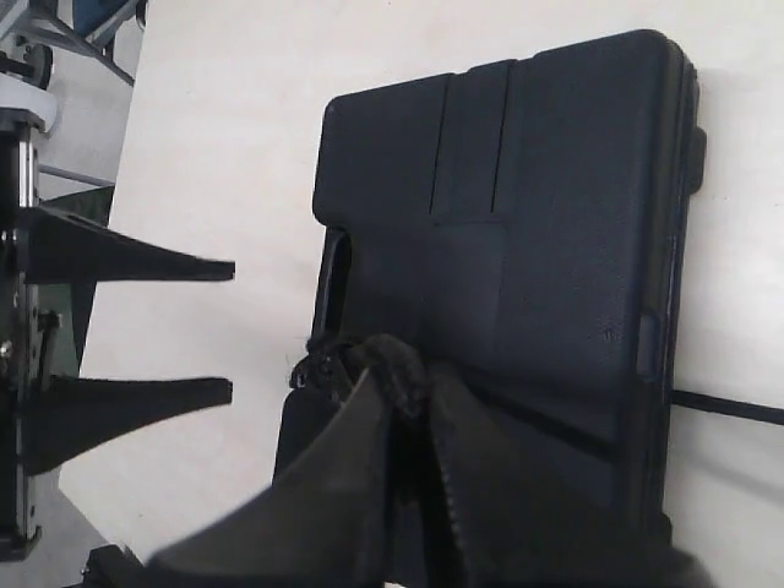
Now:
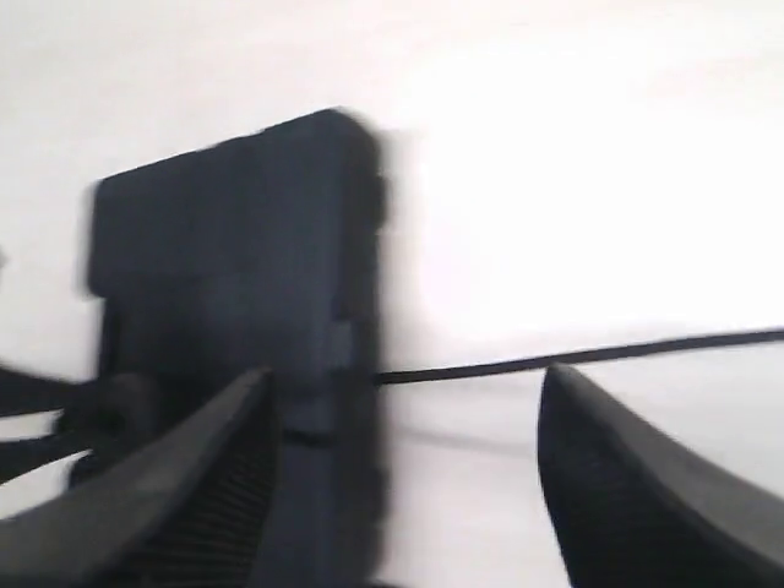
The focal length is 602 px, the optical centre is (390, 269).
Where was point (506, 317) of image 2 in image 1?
out of view
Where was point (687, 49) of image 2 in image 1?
out of view
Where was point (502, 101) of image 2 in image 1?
out of view
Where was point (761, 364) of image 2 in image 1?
out of view
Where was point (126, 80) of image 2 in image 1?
out of view
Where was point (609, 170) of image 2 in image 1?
out of view
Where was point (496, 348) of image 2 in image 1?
out of view
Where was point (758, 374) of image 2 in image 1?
out of view
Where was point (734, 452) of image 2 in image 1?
out of view
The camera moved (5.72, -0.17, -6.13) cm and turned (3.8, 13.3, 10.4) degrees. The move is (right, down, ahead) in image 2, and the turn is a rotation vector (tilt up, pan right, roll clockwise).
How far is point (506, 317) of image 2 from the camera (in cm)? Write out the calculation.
Match in image 1: out of view, so can't triangulate
Depth: about 34.0 cm
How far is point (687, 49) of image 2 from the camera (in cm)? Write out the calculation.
Match in image 1: out of view, so can't triangulate
Depth: about 30.5 cm
